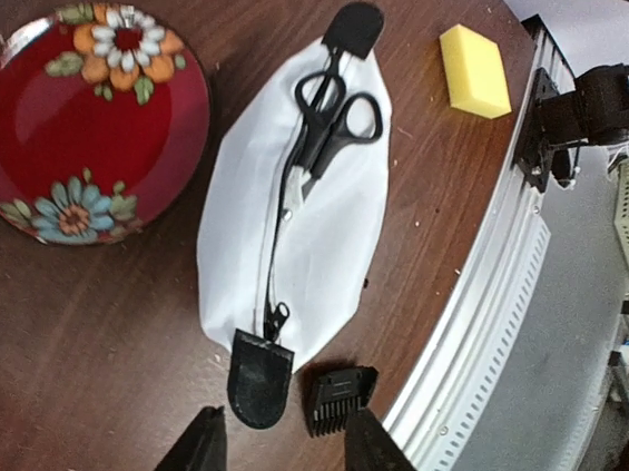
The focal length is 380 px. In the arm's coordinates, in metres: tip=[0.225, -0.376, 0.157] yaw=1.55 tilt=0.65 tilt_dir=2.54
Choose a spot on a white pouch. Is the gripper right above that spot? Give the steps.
White pouch: at (258, 217)
Going straight down, the gripper lands at: (242, 382)
Error right in the image ≈ 0.012 m
Error up in the image ≈ 0.066 m
Image right, in the arm's axes = (cos(yaw), sin(yaw)) = (cos(1.55), sin(1.55)) = (0.021, 1.000)
Image up, in the arm's axes = (-sin(yaw), cos(yaw)) = (-1.000, 0.021)
Move = error right * image right + error up * image up = 0.012 * (0.021, 1.000) + 0.066 * (-1.000, 0.021) = (-0.066, 0.013) m
Goal = tip + move = (0.225, -0.376) + (-0.066, 0.013) = (0.159, -0.363) m
Length of the move = sqrt((-0.066)^2 + 0.013^2) = 0.067 m
Lined up (within 0.02 m)? 0.067 >= 0.02, so no
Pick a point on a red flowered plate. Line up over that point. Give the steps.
Red flowered plate: at (88, 119)
Going straight down, the gripper lands at: (242, 382)
Error right in the image ≈ -0.077 m
Error up in the image ≈ 0.133 m
Image right, in the arm's axes = (cos(yaw), sin(yaw)) = (cos(1.55), sin(1.55)) = (0.021, 1.000)
Image up, in the arm's axes = (-sin(yaw), cos(yaw)) = (-1.000, 0.021)
Move = error right * image right + error up * image up = -0.077 * (0.021, 1.000) + 0.133 * (-1.000, 0.021) = (-0.135, -0.074) m
Goal = tip + move = (0.225, -0.376) + (-0.135, -0.074) = (0.090, -0.450) m
Length of the move = sqrt((-0.135)^2 + (-0.074)^2) = 0.154 m
Already lined up (within 0.02 m)? 0.154 >= 0.02, so no
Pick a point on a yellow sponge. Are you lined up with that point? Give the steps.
Yellow sponge: at (471, 56)
Going straight down, the gripper lands at: (242, 382)
Error right in the image ≈ 0.246 m
Error up in the image ≈ 0.251 m
Image right, in the arm's axes = (cos(yaw), sin(yaw)) = (cos(1.55), sin(1.55)) = (0.021, 1.000)
Image up, in the arm's axes = (-sin(yaw), cos(yaw)) = (-1.000, 0.021)
Move = error right * image right + error up * image up = 0.246 * (0.021, 1.000) + 0.251 * (-1.000, 0.021) = (-0.246, 0.251) m
Goal = tip + move = (0.225, -0.376) + (-0.246, 0.251) = (-0.021, -0.125) m
Length of the move = sqrt((-0.246)^2 + 0.251^2) = 0.351 m
Lined up (within 0.02 m)? 0.351 >= 0.02, so no
